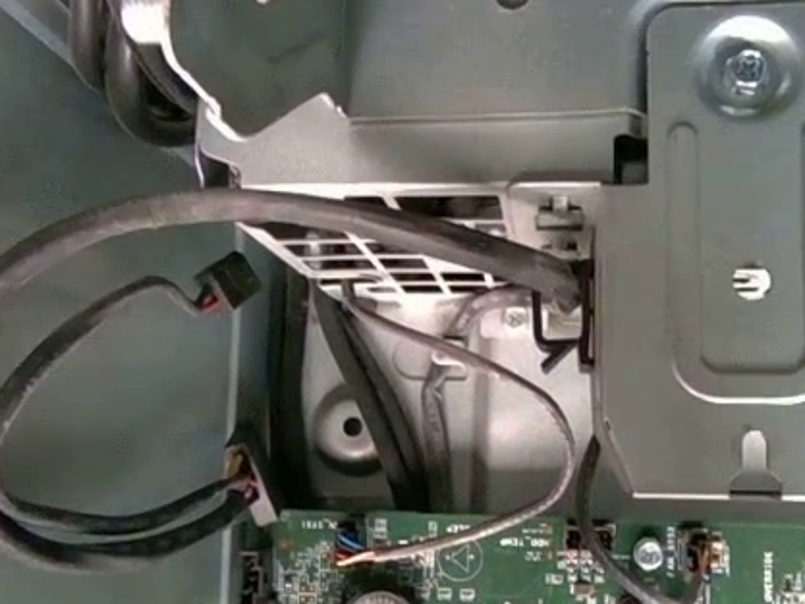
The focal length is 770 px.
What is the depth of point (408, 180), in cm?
13.4
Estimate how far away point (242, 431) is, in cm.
20.4
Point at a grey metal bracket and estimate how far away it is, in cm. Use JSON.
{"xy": [751, 325], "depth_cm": 12.4}
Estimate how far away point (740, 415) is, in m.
0.12
